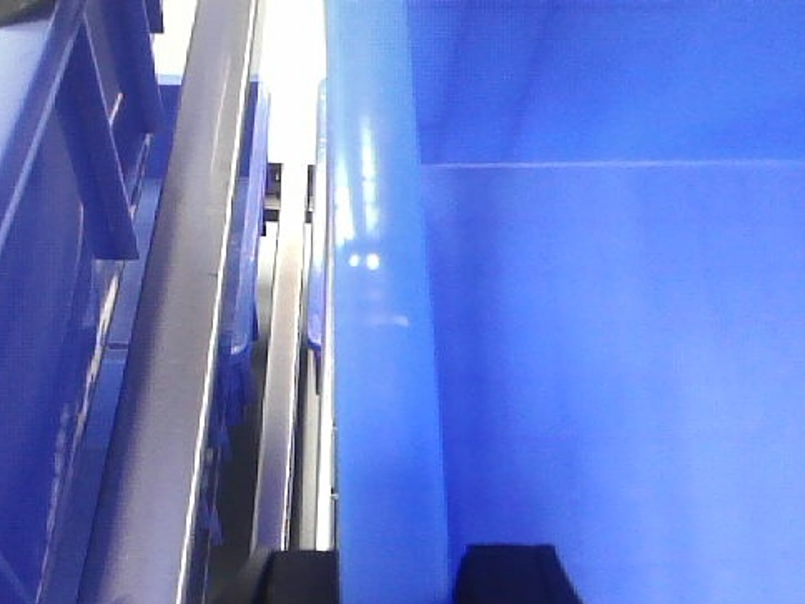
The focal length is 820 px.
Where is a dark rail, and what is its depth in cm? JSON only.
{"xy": [183, 348], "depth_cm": 35.5}
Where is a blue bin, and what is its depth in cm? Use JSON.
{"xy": [659, 433], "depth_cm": 28.9}
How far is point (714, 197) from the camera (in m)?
0.326
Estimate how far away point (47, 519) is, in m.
0.314
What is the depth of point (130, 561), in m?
0.299
